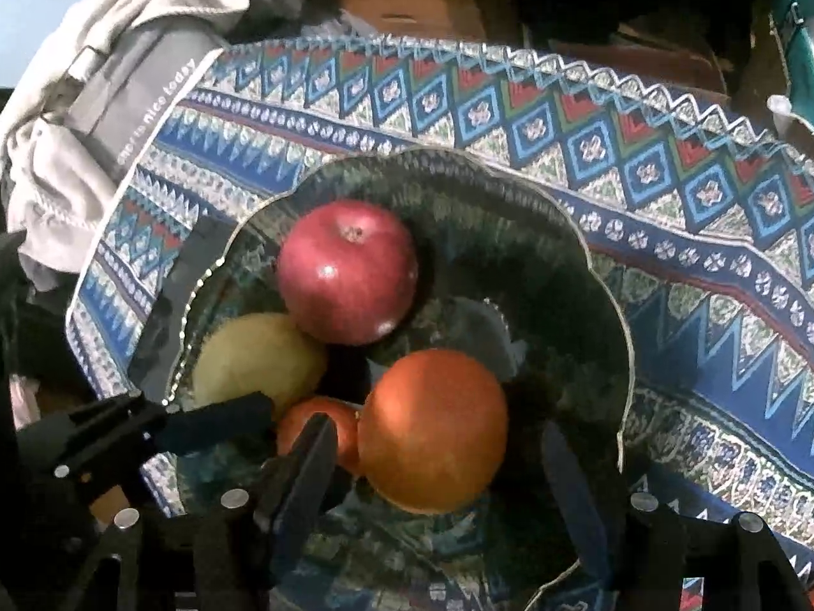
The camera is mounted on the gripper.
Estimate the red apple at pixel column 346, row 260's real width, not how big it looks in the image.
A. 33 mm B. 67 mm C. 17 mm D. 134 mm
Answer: B. 67 mm
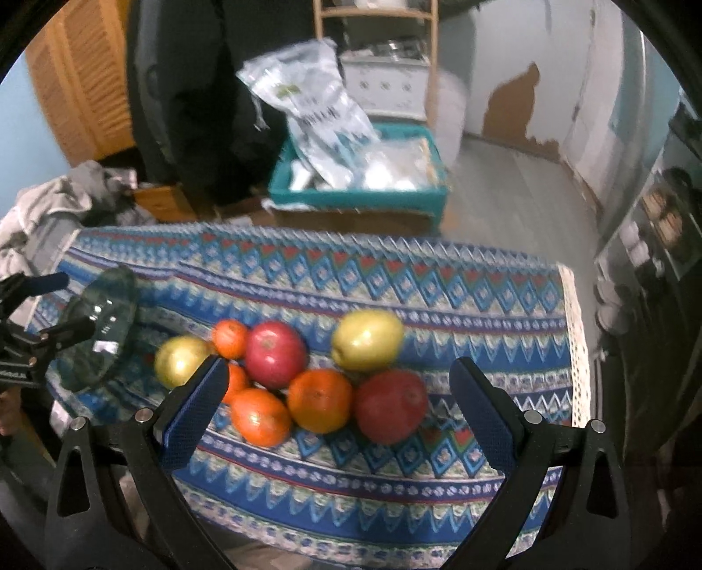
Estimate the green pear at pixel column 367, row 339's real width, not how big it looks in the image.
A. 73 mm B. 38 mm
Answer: A. 73 mm
